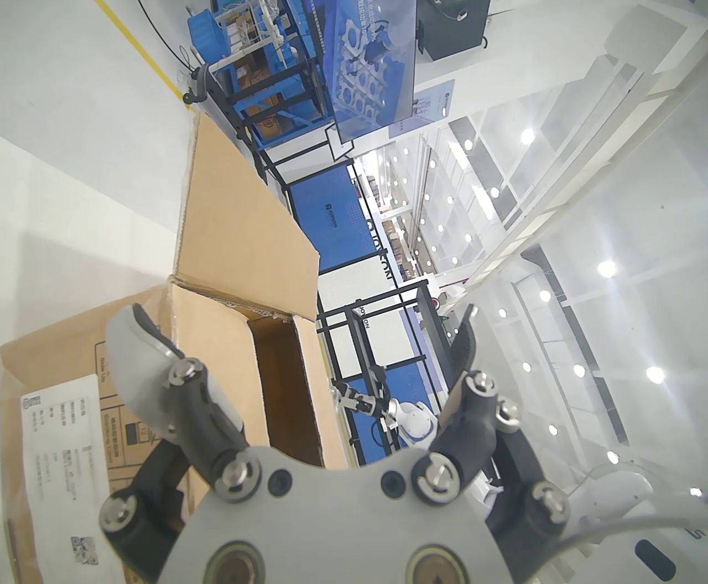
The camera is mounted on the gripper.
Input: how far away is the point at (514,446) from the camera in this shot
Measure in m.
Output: 0.075m, roughly.
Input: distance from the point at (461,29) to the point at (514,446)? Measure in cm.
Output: It's about 397.5cm.
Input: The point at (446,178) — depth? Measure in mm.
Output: Looks like 5364mm.
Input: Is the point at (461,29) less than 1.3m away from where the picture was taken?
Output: No
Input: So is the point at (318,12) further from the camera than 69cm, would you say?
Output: Yes
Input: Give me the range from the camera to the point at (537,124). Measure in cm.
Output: Somewhere near 381.5cm.
